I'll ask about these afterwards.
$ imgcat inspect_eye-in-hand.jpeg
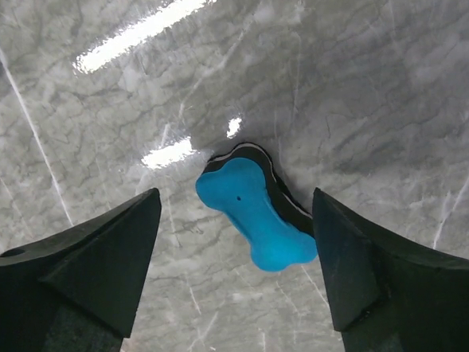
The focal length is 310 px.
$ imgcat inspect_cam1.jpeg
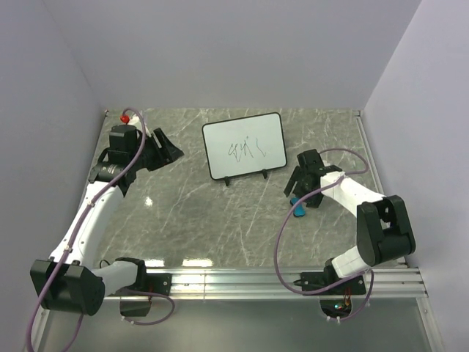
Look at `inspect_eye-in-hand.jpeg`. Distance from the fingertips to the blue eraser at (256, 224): 0.021 m.
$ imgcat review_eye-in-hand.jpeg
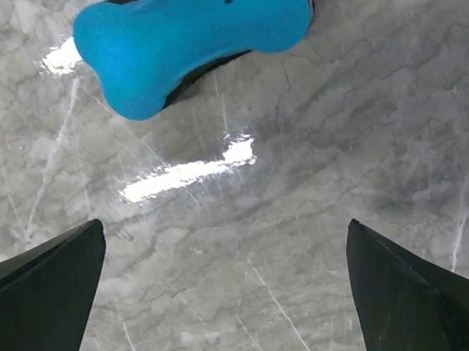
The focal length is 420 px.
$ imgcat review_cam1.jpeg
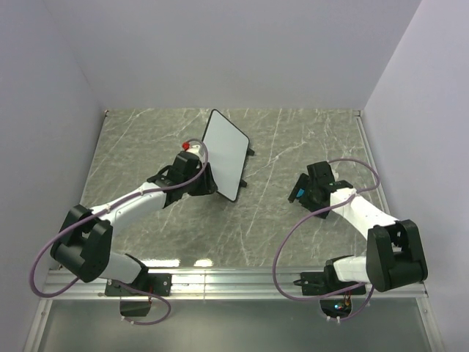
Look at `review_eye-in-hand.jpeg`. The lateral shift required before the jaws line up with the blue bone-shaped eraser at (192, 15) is 0.008 m to the left.
